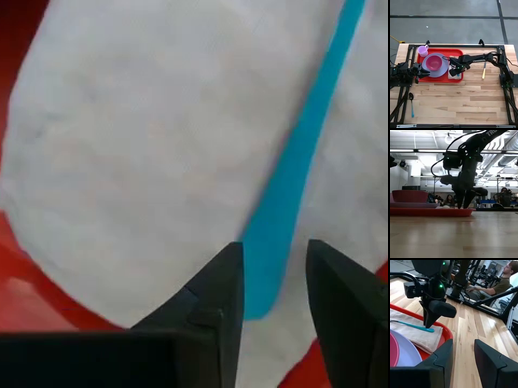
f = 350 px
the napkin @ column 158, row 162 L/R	left
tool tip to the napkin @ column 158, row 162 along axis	1.1 cm
